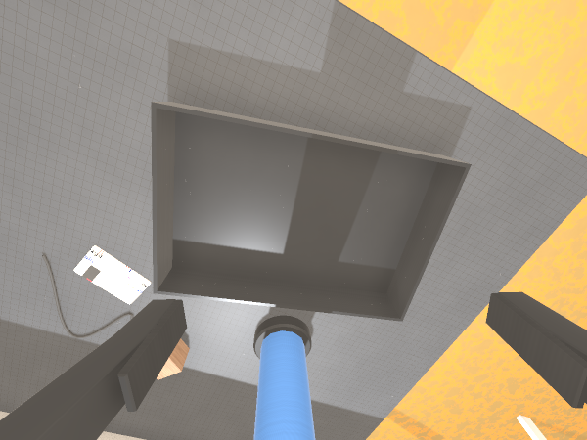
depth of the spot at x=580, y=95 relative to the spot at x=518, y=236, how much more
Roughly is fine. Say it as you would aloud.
seventy-two centimetres
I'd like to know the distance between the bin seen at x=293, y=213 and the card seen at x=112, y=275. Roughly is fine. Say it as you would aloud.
twenty-six centimetres
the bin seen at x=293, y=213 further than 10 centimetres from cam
yes
